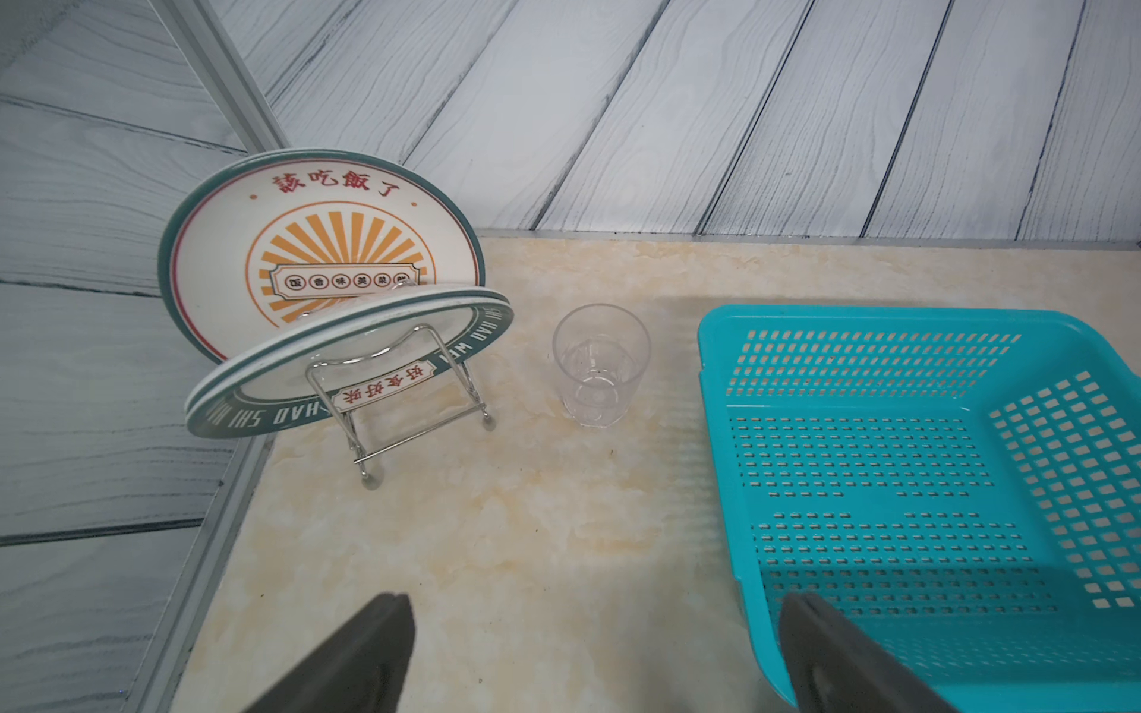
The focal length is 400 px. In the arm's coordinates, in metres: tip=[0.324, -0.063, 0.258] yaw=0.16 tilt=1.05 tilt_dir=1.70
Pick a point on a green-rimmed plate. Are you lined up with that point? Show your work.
Green-rimmed plate: pixel (303, 229)
Going straight down, the gripper lands at: (565, 636)
Error right in the image ≈ -0.180 m
Error up in the image ≈ 0.207 m
Image right, in the arm's axes = (cos(yaw), sin(yaw)) = (cos(0.16), sin(0.16)) = (0.987, 0.159)
Image up, in the arm's axes = (-sin(yaw), cos(yaw)) = (-0.159, 0.987)
Move = error right × image right + error up × image up = -0.180 × (0.987, 0.159) + 0.207 × (-0.159, 0.987) = (-0.211, 0.176) m
New position = tip + move = (0.324, -0.063) + (-0.211, 0.176) = (0.113, 0.113) m
Distance to move = √((-0.211)² + 0.176²) = 0.275 m
Lined up (within 0.02 m)? 0.275 ≥ 0.02, so no
